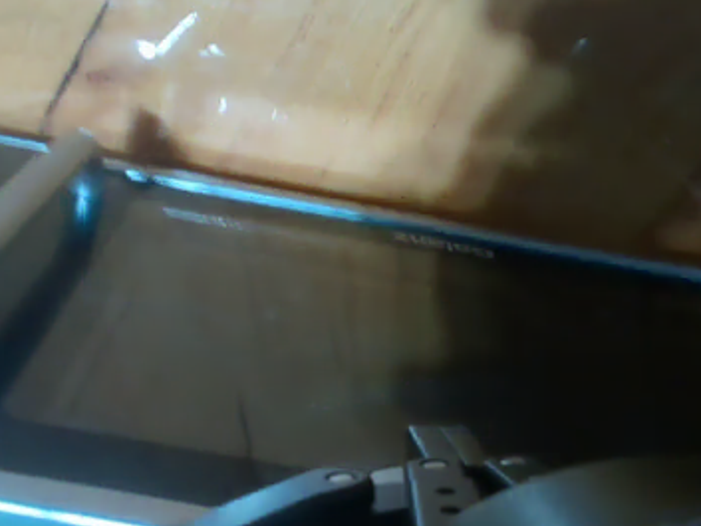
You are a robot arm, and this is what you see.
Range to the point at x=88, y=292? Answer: The point at x=88, y=292 sits 30.0 cm from the camera.
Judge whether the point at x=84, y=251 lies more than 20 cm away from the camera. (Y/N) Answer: Y.
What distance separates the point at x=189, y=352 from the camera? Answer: From the viewpoint of this photo, the point at x=189, y=352 is 27.8 cm away.
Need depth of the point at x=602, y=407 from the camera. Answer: Looking through the camera, the point at x=602, y=407 is about 29.2 cm away.
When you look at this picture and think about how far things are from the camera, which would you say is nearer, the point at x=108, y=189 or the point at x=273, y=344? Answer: Of the point at x=108, y=189 and the point at x=273, y=344, nearest the camera position is the point at x=273, y=344.
